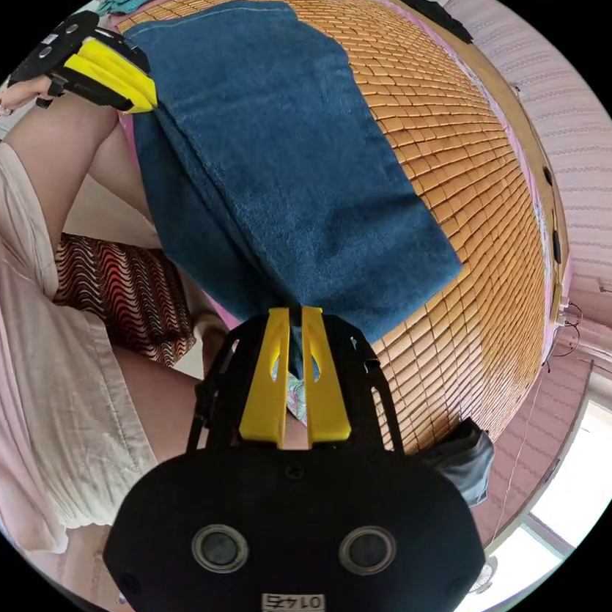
Measure the point at (459, 333) to the point at (186, 400), straight line.
A: 5.5in
B: 11.5in
C: 7.9in
D: 16.7in
Answer: D: 16.7in
The point at (443, 381) or the point at (242, 404), farther from camera?
A: the point at (443, 381)
B: the point at (242, 404)
Answer: A: the point at (443, 381)
is the point at (341, 476) more distant from the lens than the point at (186, 400)
A: Yes
B: No
Answer: B: No
Depth of the point at (130, 431) from the viewer?
A: 4.7in
B: 2.2in
C: 22.2in
D: 10.2in
Answer: A: 4.7in
Depth to the point at (459, 333), please.
A: 2.6in
B: 11.8in
C: 5.5in
Answer: B: 11.8in
Please estimate how far the point at (450, 374) lies from the point at (242, 404).
A: 15.4in
B: 26.5in
Answer: A: 15.4in
What's the spatial distance between the point at (130, 431) and the point at (443, 381)?
A: 8.9in
B: 17.7in
C: 4.5in
Answer: B: 17.7in
Tell me the distance from the viewpoint to the point at (450, 374).
A: 28.2in
B: 42.7in
C: 12.3in
D: 18.6in
Answer: C: 12.3in
